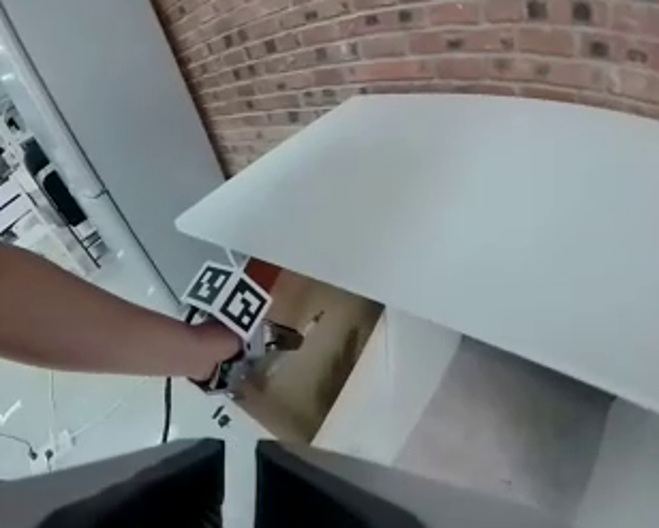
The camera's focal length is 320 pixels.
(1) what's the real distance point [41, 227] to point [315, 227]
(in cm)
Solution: 223.0 cm.
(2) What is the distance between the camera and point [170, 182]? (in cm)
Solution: 118.6 cm.
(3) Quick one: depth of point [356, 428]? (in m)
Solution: 0.489 m.
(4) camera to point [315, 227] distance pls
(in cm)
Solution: 40.2 cm.
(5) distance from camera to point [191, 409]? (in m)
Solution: 1.033 m.
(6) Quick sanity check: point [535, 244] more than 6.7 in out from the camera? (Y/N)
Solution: Y.
